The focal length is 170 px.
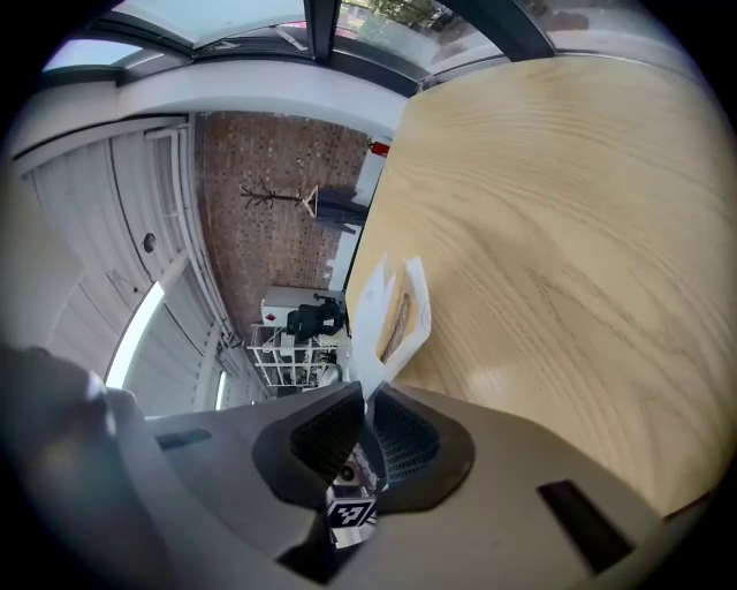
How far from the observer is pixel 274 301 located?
281.4 centimetres

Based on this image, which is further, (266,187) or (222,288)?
(222,288)

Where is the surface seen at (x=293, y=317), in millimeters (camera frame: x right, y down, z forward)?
(-971, 247, 2093)

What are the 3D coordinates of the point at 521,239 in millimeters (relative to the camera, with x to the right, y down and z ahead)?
(122, -48, 111)

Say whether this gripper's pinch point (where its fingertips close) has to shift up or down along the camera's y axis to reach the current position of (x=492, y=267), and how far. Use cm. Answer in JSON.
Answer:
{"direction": "up", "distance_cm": 8.0}

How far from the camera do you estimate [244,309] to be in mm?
3368

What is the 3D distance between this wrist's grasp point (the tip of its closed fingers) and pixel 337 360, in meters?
4.099

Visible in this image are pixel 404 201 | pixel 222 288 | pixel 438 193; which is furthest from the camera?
pixel 222 288

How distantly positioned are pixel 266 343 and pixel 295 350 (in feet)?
2.350

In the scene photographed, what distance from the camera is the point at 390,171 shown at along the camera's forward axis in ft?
1.100

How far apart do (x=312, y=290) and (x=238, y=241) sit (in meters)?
1.569

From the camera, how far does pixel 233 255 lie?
244.2 centimetres

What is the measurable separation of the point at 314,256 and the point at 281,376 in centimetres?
392.5

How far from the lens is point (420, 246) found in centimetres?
23.5

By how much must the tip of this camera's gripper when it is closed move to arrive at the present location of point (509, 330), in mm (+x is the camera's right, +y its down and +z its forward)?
(121, -27, 13)

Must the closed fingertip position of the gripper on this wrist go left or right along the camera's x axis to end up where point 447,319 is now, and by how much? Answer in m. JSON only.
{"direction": "right", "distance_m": 0.093}

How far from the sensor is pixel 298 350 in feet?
13.694

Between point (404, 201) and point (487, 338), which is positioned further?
point (404, 201)

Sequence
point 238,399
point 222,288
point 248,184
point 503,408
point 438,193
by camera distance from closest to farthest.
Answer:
point 503,408
point 438,193
point 248,184
point 222,288
point 238,399

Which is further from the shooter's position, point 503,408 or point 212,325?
point 212,325

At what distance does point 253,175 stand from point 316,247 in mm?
1392

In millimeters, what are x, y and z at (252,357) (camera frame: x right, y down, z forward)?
(-3660, 1872, 4705)

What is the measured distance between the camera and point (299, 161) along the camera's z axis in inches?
69.71

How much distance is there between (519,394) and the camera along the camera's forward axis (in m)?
0.102

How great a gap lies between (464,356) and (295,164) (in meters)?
2.585

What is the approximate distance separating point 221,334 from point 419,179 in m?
4.811

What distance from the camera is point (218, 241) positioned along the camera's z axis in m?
2.193
